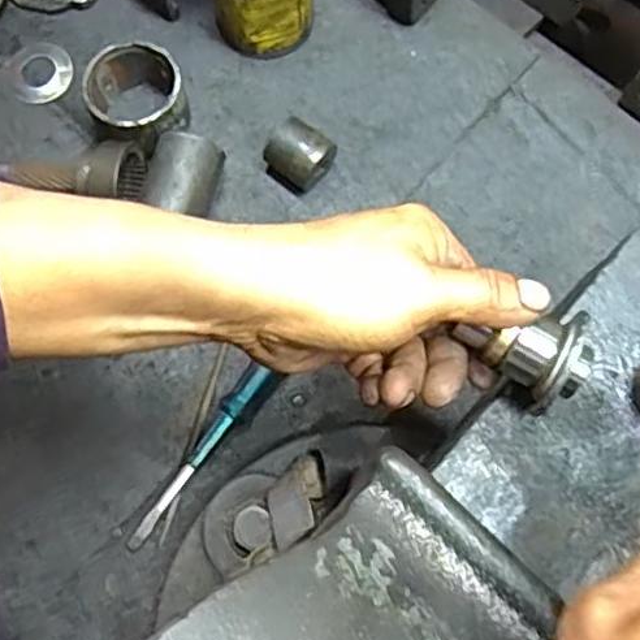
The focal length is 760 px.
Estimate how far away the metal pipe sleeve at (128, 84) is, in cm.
55.3
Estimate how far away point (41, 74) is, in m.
0.591
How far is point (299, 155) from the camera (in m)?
0.528
